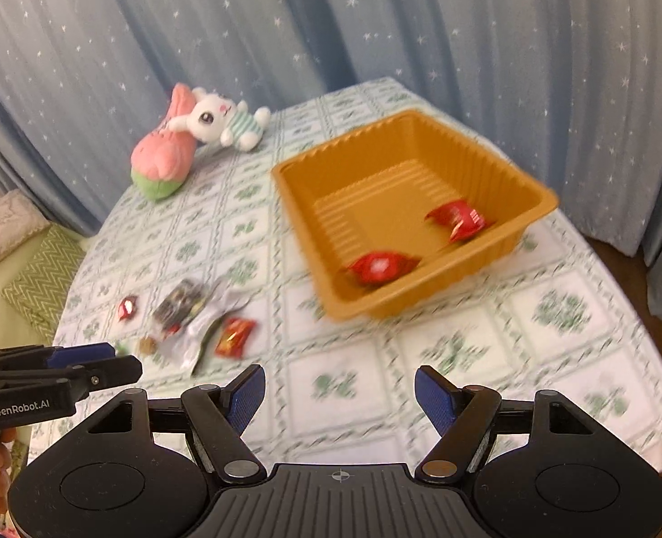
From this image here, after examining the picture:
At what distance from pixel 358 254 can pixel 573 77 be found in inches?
36.71

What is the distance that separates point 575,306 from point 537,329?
0.04 meters

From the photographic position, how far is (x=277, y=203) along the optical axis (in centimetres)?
47.9

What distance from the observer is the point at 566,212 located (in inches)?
42.15

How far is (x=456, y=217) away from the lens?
0.986 ft

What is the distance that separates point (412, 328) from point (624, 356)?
0.19 m

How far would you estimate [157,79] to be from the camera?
83.2 cm

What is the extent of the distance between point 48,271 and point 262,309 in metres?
1.26

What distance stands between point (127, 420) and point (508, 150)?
1.05 m

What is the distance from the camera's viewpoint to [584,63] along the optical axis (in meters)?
0.63

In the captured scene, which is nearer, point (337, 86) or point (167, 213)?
point (167, 213)

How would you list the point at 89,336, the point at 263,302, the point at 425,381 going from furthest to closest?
the point at 89,336
the point at 263,302
the point at 425,381

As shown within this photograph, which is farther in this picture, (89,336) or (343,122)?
(343,122)

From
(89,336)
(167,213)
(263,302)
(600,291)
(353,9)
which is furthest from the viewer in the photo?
(353,9)

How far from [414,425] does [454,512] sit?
20.0cm

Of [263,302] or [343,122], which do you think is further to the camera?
[343,122]

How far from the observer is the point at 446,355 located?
25.1 centimetres

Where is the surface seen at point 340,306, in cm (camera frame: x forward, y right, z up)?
(23.9, 0.7, -2.6)

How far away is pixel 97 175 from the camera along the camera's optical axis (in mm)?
1101

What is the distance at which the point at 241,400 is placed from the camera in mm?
102

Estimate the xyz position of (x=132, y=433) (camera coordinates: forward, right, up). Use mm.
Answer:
(60, -46, -36)

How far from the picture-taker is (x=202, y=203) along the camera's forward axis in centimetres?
56.3

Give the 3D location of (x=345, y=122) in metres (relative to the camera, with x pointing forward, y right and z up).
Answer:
(0.598, 0.026, 0.278)
